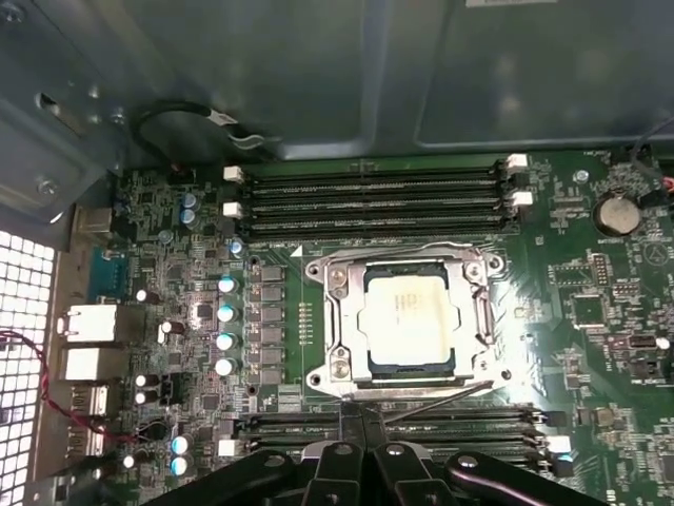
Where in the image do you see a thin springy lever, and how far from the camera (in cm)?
[440, 403], 20.1 cm

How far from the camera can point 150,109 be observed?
0.179 m

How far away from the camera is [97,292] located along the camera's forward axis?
214 millimetres

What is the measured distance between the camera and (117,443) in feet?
0.659

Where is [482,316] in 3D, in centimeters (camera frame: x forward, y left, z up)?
(20.6, -7.2, -2.9)

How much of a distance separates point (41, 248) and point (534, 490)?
0.205m

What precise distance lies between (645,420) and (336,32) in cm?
22.2

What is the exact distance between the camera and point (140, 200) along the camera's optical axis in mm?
234

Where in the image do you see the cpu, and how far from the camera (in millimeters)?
[411,317], 205 millimeters

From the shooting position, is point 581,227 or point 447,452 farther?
point 581,227

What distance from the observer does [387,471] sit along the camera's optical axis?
0.101 m

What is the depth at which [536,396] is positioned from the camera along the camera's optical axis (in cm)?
20.1

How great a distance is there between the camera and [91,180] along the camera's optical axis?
0.182m

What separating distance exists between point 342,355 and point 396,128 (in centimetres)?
11.6

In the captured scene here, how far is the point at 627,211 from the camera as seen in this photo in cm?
21.4

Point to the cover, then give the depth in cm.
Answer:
(335, 317), 20.9 cm

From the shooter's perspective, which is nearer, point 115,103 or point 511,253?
point 115,103

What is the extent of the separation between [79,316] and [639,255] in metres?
0.279

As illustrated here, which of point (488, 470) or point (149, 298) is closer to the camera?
point (488, 470)

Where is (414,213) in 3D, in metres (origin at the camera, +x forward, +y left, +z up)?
(0.221, -0.041, 0.023)
